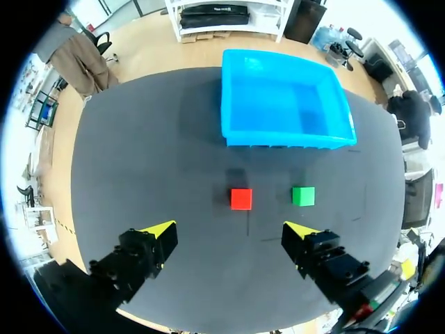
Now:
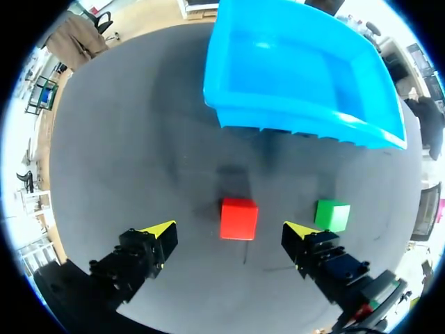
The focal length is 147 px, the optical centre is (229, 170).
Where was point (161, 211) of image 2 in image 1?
[191, 201]
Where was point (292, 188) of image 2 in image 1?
[273, 180]
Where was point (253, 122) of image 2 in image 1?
[247, 142]
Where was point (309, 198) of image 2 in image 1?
[286, 186]
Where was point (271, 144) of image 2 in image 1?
[257, 154]
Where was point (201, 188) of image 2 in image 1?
[217, 183]
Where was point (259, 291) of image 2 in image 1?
[261, 261]
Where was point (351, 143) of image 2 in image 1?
[314, 148]
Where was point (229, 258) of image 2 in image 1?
[238, 231]
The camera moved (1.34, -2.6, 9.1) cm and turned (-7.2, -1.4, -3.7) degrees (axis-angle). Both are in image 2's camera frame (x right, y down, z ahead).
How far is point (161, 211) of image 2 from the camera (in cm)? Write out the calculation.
Same point in image 1: (191, 201)
Lens distortion: too large to triangulate
Depth by eye ≈ 13.7 cm
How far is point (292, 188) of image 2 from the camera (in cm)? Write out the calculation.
Same point in image 1: (273, 180)
Lens distortion: too large to triangulate
Depth by eye ≈ 13.9 cm
